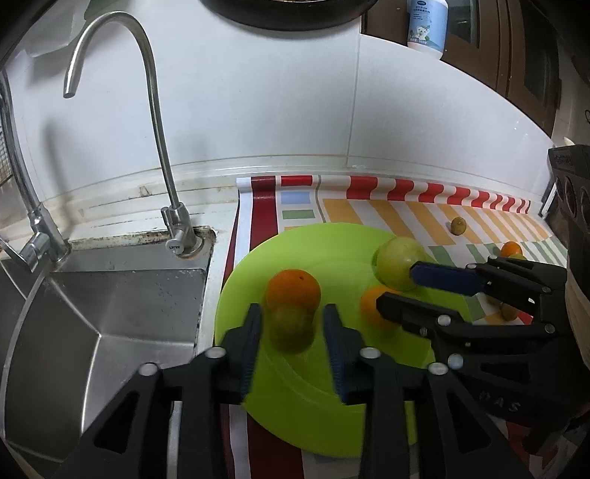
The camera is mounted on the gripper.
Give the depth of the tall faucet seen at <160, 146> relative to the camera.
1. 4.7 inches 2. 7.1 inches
2

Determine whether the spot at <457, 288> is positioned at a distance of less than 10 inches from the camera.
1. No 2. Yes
2

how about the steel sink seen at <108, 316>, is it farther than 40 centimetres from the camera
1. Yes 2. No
2

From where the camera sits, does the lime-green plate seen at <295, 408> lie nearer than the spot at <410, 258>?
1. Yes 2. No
1

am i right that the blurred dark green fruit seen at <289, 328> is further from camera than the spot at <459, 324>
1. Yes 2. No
1

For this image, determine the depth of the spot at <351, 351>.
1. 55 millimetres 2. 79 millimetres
2

